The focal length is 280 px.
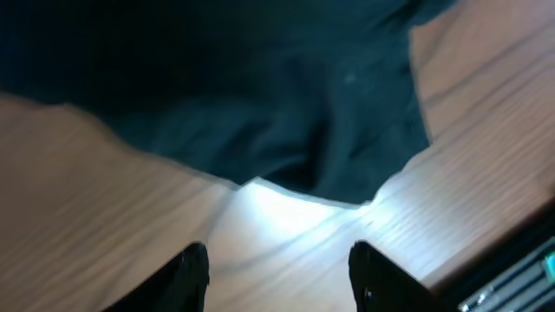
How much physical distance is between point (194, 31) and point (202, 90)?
0.033m

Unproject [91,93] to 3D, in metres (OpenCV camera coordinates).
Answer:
(-0.109, -0.036, 0.159)

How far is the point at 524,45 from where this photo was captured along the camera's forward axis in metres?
0.196

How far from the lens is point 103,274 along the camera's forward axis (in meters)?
0.193

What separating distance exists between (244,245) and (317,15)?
16.1 cm

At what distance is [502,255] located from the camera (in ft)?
0.780

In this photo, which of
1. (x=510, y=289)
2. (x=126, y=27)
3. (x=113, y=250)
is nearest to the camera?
(x=126, y=27)

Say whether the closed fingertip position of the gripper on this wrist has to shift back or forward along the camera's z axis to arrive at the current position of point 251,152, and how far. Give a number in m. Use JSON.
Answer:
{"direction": "forward", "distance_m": 0.086}

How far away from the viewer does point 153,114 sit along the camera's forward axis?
16.7cm

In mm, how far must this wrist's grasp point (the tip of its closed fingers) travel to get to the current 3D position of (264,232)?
111

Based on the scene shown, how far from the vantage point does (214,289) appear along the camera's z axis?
0.691 ft

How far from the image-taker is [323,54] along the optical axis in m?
0.173

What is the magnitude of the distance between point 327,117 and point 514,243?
20.5 centimetres

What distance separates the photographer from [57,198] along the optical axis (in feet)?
0.569

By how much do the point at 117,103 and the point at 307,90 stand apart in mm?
113

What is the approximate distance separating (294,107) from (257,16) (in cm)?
5.7

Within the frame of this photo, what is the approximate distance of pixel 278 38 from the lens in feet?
0.547

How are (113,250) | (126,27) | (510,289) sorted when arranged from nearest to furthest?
(126,27), (113,250), (510,289)

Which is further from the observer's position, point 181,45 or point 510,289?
point 510,289

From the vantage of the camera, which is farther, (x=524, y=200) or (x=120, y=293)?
(x=524, y=200)

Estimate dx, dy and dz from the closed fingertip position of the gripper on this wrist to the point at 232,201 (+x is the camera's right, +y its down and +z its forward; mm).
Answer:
(-32, -2, 98)

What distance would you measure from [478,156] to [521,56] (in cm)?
7.5

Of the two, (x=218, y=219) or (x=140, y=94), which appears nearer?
(x=140, y=94)

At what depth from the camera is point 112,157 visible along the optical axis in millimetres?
172

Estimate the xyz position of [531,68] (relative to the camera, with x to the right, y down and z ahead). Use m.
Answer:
(0.180, -0.064, 0.202)

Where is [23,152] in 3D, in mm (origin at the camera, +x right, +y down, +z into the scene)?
(-151, -2, 163)

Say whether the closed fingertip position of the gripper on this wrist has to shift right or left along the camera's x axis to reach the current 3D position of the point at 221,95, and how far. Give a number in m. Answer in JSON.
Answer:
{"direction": "left", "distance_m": 0.036}
